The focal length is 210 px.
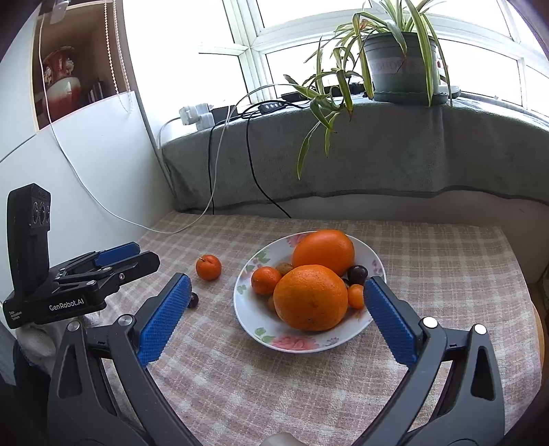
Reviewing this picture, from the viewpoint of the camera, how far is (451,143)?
23.4 centimetres

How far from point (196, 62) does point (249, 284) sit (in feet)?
2.566

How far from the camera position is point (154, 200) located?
539 millimetres

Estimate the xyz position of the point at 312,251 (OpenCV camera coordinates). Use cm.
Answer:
(4.0, 3.9, 23.1)

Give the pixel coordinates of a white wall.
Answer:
(85,164)

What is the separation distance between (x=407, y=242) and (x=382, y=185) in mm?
106

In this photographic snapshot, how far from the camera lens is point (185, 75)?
0.558 metres

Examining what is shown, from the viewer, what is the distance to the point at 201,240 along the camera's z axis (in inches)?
16.44

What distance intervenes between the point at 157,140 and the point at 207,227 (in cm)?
31.1

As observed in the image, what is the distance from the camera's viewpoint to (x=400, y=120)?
0.845 ft

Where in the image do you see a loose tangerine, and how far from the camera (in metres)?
(208, 268), 0.302 metres

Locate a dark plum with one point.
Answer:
(194, 300)

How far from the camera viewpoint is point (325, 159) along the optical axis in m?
0.355

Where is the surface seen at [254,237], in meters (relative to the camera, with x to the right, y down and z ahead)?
(-0.040, 0.038, 0.386)

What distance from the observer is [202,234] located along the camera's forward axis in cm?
43.3

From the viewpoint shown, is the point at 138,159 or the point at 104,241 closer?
the point at 104,241

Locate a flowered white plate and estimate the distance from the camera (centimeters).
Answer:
[294, 341], 18.0 centimeters

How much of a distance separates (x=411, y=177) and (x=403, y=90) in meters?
0.138

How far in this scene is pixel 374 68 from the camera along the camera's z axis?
258mm

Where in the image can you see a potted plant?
[401,51]

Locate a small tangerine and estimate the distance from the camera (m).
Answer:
(265,280), 0.235 m

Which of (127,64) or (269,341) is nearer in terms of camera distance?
(269,341)

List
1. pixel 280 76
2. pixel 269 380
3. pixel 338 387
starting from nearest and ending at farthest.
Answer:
pixel 338 387 → pixel 269 380 → pixel 280 76
